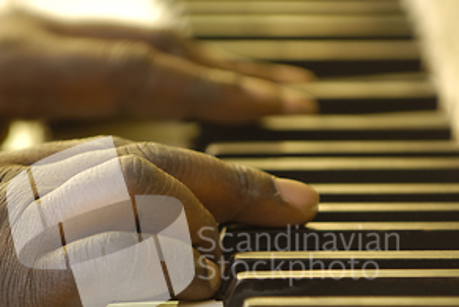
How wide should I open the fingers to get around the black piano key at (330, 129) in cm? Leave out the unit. 0.8
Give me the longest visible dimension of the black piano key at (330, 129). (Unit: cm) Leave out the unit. 9.3
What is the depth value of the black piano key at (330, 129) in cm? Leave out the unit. 47.3
